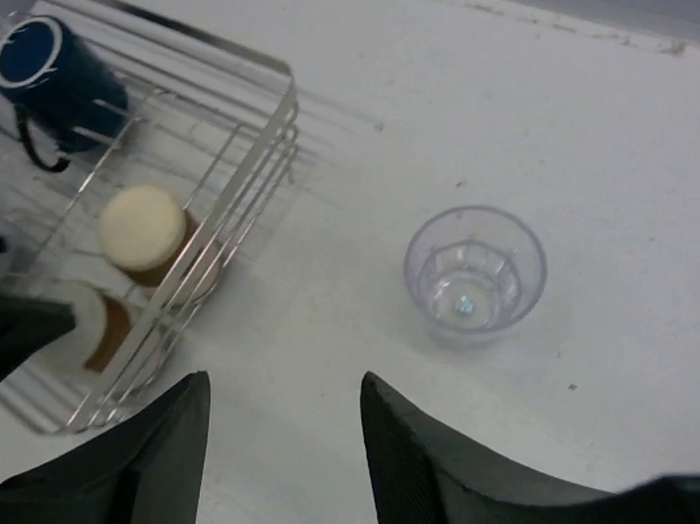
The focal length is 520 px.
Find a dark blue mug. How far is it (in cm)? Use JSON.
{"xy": [53, 85], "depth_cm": 42.2}
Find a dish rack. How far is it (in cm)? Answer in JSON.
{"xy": [279, 111], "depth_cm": 35.5}
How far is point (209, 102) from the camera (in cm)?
50.6
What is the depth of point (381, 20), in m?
0.48
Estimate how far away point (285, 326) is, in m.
0.42
